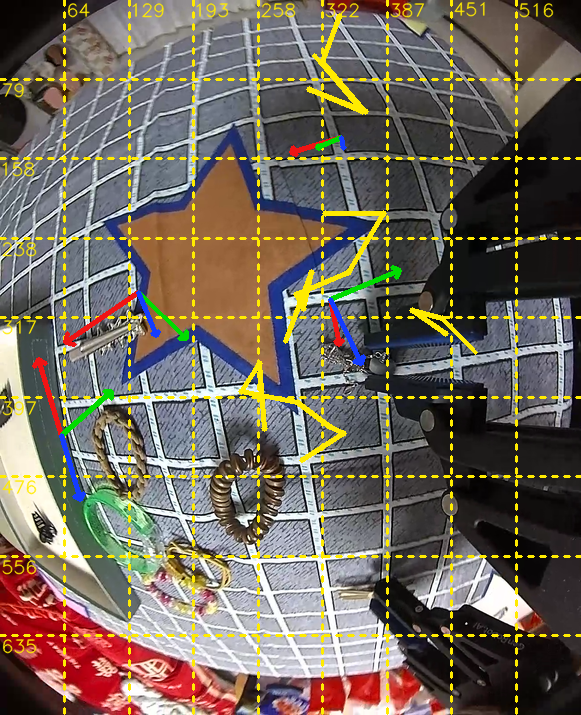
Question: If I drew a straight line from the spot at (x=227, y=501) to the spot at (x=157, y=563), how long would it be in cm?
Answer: 9.6

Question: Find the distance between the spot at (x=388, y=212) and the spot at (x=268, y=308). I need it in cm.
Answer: 7.9

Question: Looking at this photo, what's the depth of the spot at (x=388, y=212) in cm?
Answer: 12.0

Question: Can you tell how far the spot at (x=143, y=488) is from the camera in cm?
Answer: 13.9

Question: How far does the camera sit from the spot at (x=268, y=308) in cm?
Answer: 12.9

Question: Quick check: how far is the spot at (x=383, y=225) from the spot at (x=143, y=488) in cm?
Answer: 20.6

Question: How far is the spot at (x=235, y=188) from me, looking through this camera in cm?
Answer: 12.2

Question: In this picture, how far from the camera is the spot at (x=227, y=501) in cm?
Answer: 13.5

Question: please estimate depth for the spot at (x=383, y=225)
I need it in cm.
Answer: 12.1

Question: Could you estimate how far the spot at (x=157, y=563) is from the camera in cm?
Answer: 14.0

